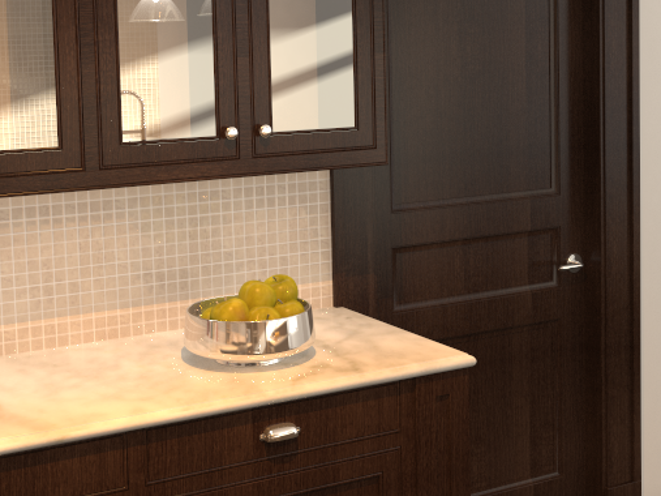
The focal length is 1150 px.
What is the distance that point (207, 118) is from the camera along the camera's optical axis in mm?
2719

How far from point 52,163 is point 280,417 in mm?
755

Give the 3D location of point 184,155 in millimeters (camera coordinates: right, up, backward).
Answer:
(-345, 217, -2699)

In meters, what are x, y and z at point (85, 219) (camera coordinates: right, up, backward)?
(-0.62, 0.07, -2.91)

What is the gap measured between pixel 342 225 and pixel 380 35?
1.96 ft

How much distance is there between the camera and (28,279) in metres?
2.86

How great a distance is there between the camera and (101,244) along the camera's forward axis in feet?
9.65

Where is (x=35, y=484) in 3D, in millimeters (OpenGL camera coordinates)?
(-585, -466, -2318)

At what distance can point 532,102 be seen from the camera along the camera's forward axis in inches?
145

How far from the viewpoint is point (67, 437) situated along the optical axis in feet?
7.59

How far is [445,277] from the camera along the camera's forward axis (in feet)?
11.9

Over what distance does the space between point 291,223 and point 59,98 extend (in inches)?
34.6

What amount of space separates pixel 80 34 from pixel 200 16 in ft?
0.98

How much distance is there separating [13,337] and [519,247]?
1666mm

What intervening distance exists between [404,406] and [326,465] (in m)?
0.23

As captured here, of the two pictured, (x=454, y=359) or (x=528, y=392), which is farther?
(x=528, y=392)

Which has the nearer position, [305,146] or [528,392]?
[305,146]

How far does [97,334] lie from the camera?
2.97 metres

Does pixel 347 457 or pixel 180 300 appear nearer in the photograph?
pixel 347 457

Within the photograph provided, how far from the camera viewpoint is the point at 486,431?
3782mm

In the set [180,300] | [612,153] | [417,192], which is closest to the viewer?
[180,300]

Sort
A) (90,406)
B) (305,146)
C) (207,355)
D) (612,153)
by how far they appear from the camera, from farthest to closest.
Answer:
(612,153) > (305,146) > (207,355) > (90,406)

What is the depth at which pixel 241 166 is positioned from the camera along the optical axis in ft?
9.11
